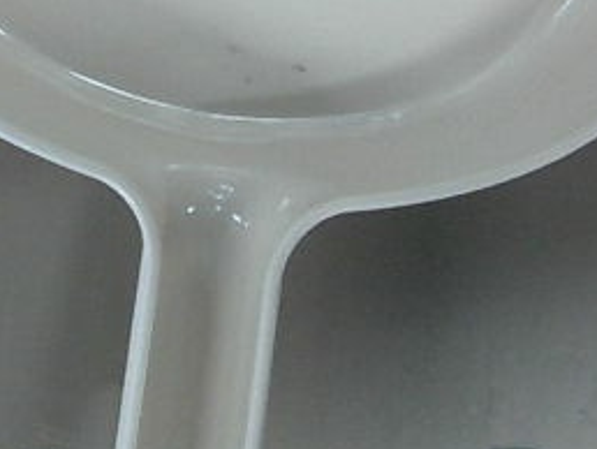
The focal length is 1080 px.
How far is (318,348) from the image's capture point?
0.997 feet

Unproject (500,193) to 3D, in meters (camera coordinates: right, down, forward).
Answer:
(0.055, -0.008, 0.302)

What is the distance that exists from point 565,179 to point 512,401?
0.064 meters

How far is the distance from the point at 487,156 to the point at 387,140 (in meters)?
0.031

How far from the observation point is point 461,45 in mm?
289

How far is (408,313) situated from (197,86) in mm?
86

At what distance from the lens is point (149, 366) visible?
0.224 m

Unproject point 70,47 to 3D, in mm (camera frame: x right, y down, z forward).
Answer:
(-59, -46, 276)

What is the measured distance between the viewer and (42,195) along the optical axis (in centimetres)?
28.7

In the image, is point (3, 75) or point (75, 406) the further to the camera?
point (75, 406)

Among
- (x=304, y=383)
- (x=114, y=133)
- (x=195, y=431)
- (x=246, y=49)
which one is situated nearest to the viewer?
(x=195, y=431)

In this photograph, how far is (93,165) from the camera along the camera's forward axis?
222 mm

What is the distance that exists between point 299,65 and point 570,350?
0.365 ft

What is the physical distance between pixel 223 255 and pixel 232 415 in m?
0.034

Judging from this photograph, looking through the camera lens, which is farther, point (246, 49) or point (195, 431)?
point (246, 49)

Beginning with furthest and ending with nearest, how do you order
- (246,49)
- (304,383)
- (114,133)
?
(304,383) > (246,49) > (114,133)

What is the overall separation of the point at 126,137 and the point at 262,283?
0.049 metres

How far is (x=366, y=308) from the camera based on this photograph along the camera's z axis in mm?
303

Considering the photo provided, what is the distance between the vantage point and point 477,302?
30.7 centimetres

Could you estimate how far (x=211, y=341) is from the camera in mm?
228

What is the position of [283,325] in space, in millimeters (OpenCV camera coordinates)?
(-4, 28, 302)

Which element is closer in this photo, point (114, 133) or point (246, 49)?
point (114, 133)

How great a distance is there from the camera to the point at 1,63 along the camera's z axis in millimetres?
262
